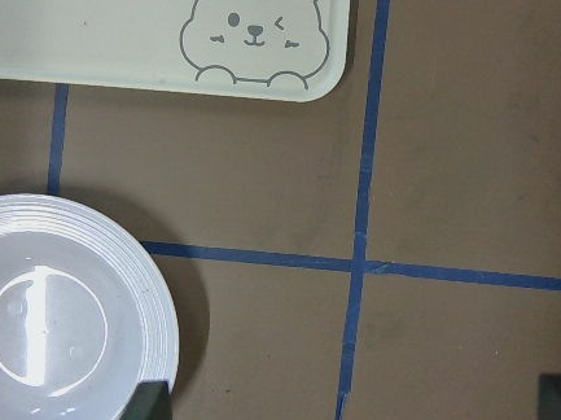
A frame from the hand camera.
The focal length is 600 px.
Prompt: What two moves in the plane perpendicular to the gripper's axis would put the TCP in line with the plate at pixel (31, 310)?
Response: left: 22.9 cm, down: 7.8 cm

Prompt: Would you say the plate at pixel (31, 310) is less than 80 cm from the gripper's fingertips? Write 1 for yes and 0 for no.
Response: 1

